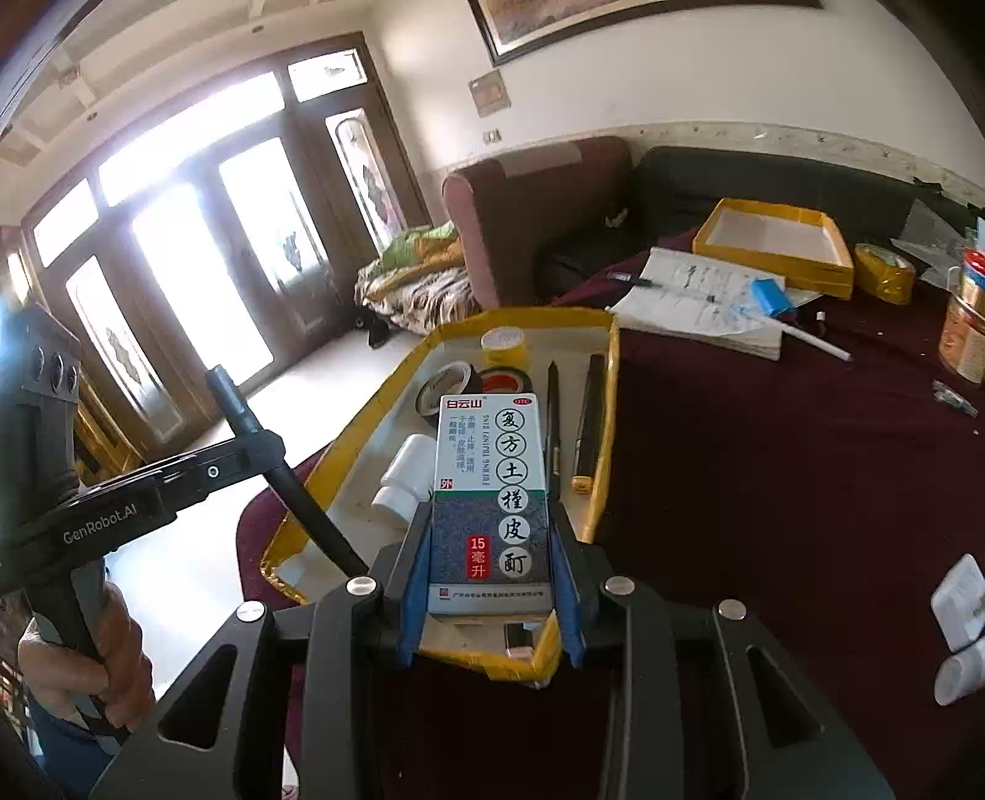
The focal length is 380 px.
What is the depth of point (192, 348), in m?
2.169
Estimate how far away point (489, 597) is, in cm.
9.5
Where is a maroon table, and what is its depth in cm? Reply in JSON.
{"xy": [769, 461], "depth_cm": 20.3}
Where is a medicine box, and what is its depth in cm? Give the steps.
Pixel: (490, 505)
Opposite edges: (431, 505), (550, 505)
Span in pixels = 550 − 431 = 119 px
True span ≈ 3.6 cm
Distance from the camera = focal length × true span ÷ span in pixels = 380 × 3.6 ÷ 119 = 11.5 cm
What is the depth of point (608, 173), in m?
1.383
